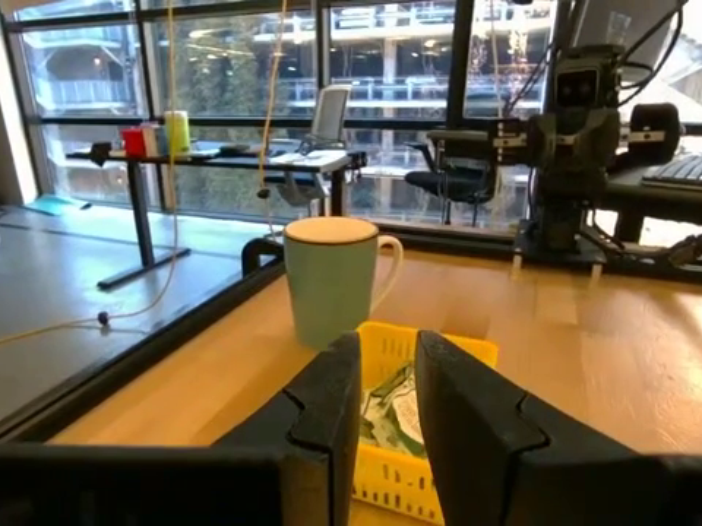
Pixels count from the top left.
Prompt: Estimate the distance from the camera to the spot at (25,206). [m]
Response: 4.21 meters

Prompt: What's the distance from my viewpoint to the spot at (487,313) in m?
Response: 0.56 meters

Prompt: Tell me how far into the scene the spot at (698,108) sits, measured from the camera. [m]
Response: 2.64 meters

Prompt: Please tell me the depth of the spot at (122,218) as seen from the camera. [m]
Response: 3.81 meters

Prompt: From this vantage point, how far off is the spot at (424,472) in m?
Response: 0.27 meters

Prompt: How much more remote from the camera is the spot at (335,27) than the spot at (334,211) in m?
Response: 0.41 meters

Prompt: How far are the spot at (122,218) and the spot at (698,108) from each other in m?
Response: 3.98 meters

